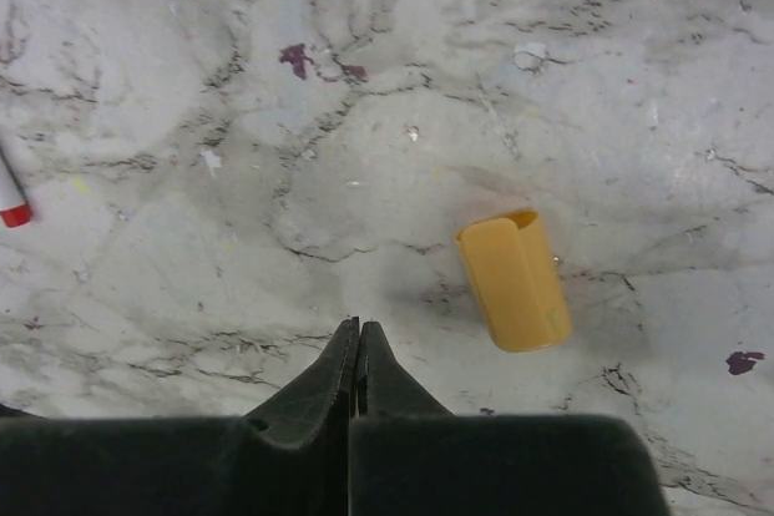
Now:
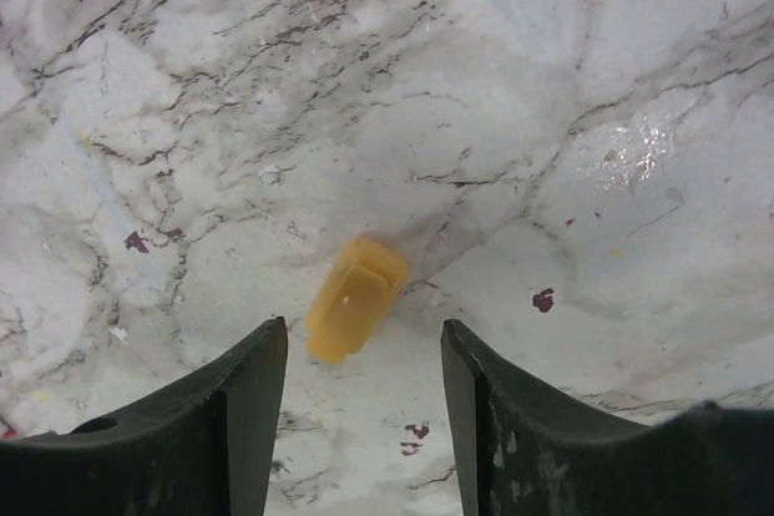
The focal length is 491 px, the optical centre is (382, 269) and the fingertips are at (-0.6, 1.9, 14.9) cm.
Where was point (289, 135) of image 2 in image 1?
[593, 16]
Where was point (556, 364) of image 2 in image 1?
[698, 427]
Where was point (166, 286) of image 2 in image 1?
[303, 131]
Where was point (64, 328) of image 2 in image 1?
[145, 121]
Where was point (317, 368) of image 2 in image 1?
[426, 307]
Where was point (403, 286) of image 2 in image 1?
[592, 270]
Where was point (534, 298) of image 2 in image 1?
[733, 354]
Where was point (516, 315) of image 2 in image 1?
[697, 362]
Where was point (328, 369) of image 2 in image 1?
[439, 314]
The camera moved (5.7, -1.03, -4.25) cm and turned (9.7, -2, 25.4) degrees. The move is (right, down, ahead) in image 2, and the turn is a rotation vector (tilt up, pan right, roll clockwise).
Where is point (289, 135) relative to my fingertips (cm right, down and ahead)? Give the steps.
In image 1: (593, 16)
Lens distortion: small
Corrected for the turn = (593, 16) rotated by (-9.7, 2, -25.4) degrees = (492, 46)
Disparity in x = 492 - 289 = 203 px
Pixels from centre = 492 - 382 = 110 px
Depth = (focal length * move right - pixels from centre * move ahead) / disparity = (491 * 5.7 - 110 * (-4.25)) / 203 = (2798.7 - (-467.5)) / 203 = 3266.2 / 203 = 16.1 cm
Right of the camera = (x - centre x) * depth / focal length = (289 - 382) * 16.1 / 491 = -3.0 cm
Down from the camera = (y - centre y) * depth / focal length = (135 - 269) * 16.1 / 491 = -4.4 cm
Offset = (right, down, depth) - fingertips = (-3.0, -4.4, 16.1) - (-0.6, 1.9, 14.9) = (-2.4, -6.3, 1.2) cm
Between the fingers? no
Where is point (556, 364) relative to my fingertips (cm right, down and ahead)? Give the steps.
In image 1: (698, 427)
Lens distortion: small
Corrected for the turn = (698, 427) rotated by (-9.7, 2, -25.4) degrees = (797, 356)
Disparity in x = 797 - 556 = 241 px
Pixels from centre = 797 - 382 = 415 px
Depth = (focal length * move right - pixels from centre * move ahead) / disparity = (491 * 5.7 - 415 * (-4.25)) / 241 = (2798.7 - (-1763.75)) / 241 = 4562.45 / 241 = 18.9 cm
Right of the camera = (x - centre x) * depth / focal length = (556 - 382) * 18.9 / 491 = 6.7 cm
Down from the camera = (y - centre y) * depth / focal length = (364 - 269) * 18.9 / 491 = 3.7 cm
Offset = (right, down, depth) - fingertips = (6.7, 3.7, 18.9) - (-0.6, 1.9, 14.9) = (7.3, 1.8, 4.0) cm
Between the fingers? no
